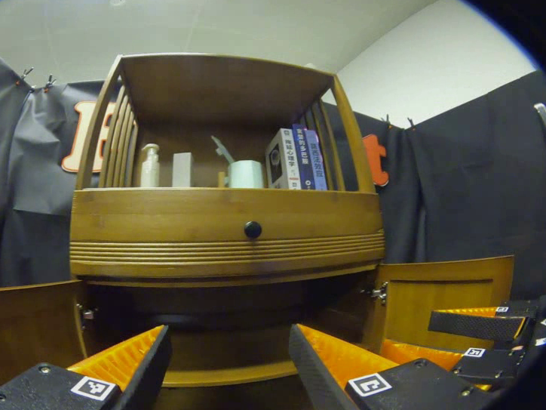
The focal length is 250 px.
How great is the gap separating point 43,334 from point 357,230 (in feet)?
1.578

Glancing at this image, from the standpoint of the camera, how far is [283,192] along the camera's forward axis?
36.2 cm

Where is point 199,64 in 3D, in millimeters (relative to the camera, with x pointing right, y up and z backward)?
(-153, 382, -464)

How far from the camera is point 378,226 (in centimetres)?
41.2

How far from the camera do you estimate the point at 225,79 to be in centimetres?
52.8

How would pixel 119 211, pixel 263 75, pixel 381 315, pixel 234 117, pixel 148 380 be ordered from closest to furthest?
1. pixel 148 380
2. pixel 119 211
3. pixel 381 315
4. pixel 263 75
5. pixel 234 117

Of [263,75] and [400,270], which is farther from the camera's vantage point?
[263,75]

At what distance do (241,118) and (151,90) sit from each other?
292mm

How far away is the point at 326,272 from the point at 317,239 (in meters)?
0.064

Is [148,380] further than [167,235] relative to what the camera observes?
No

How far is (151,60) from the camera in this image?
41.8 cm

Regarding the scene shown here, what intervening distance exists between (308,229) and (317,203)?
0.049m

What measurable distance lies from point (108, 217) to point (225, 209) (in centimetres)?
16.6

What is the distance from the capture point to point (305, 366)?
11.0 centimetres

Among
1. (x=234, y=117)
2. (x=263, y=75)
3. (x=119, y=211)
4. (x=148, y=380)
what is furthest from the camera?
(x=234, y=117)

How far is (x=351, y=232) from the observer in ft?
1.271

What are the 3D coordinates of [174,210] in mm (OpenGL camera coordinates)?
(-132, -7, -305)

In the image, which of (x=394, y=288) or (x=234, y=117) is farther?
(x=234, y=117)

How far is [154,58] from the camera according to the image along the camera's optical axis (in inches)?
16.25

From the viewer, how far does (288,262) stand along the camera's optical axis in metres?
0.340

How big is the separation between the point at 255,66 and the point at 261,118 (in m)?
0.235

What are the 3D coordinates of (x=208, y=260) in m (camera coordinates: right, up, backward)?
(-0.085, -0.085, -0.306)

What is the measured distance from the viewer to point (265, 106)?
66.1 centimetres
